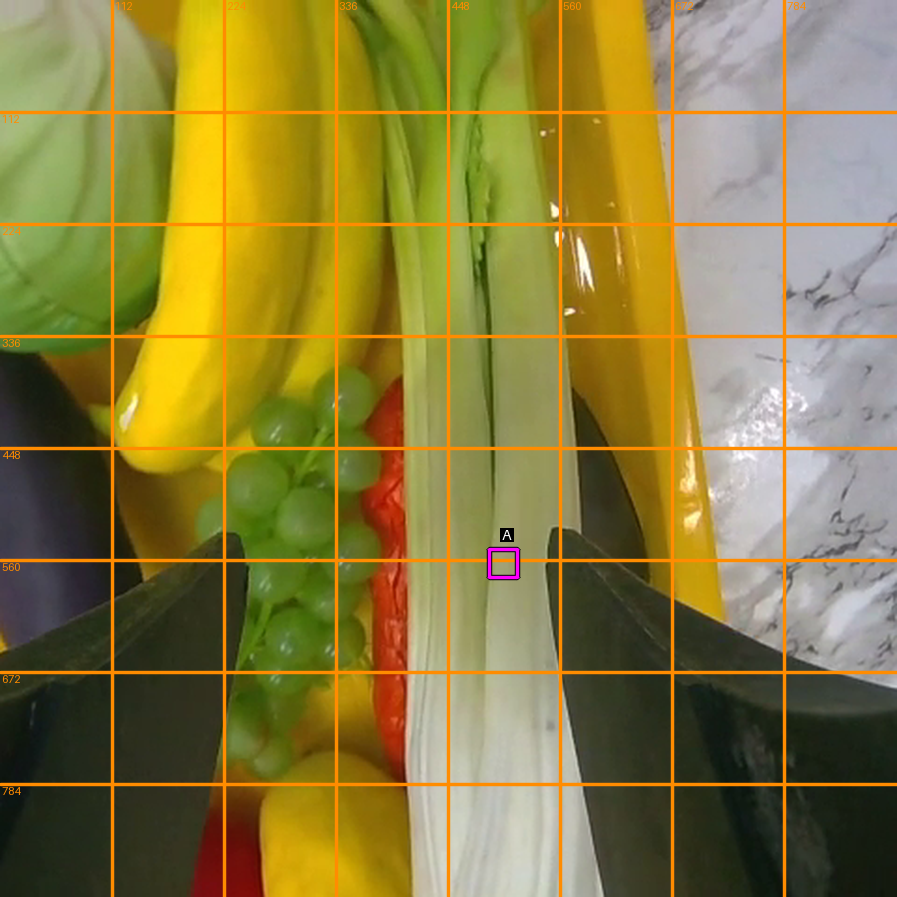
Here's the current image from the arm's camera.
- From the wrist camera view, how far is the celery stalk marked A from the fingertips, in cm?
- 4.4 cm
